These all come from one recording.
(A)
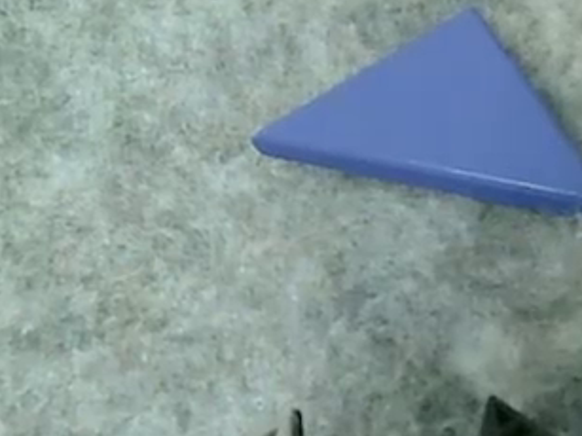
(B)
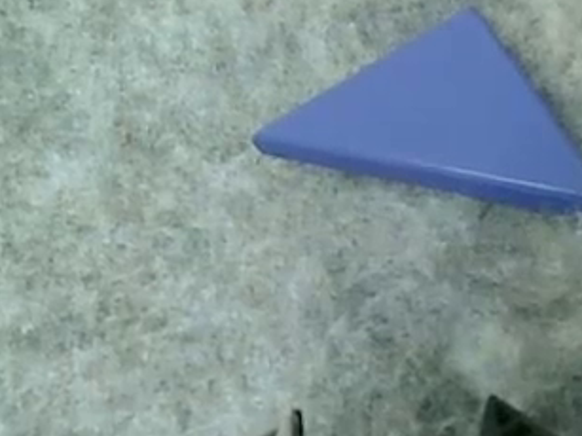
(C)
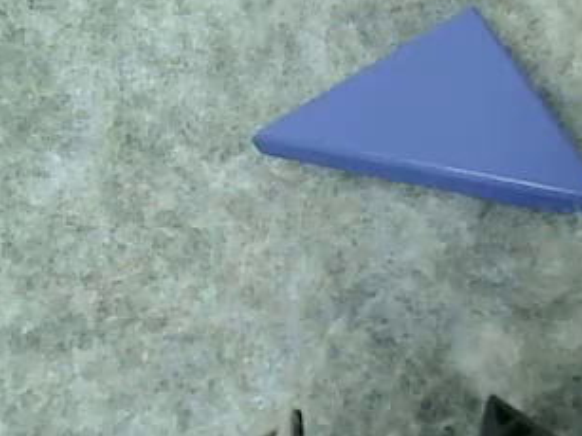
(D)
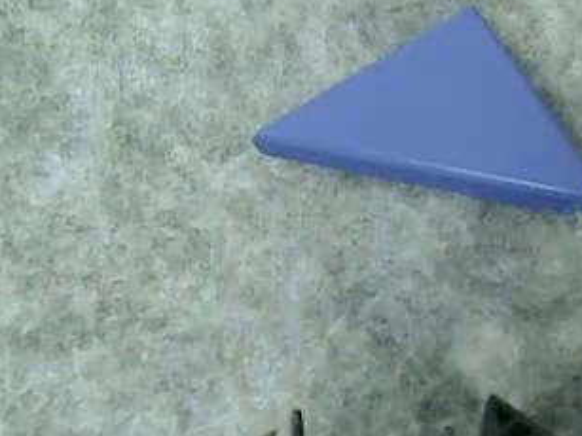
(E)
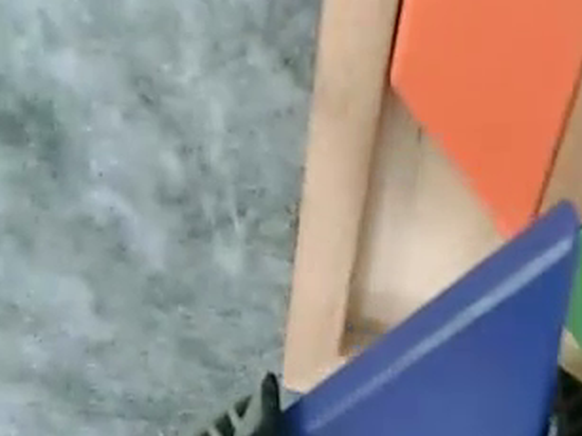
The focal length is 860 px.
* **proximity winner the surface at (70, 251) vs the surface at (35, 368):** The surface at (70, 251)
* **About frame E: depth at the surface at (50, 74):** 0.134 m
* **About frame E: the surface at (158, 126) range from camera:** 0.134 m
